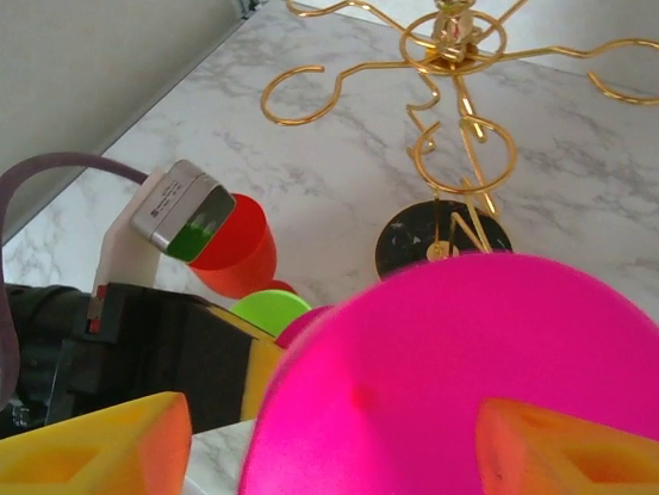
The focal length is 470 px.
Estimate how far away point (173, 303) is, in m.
0.213
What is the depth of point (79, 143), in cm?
78.5
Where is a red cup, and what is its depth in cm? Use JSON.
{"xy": [236, 264], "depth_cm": 38.7}
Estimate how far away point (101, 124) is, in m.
0.807
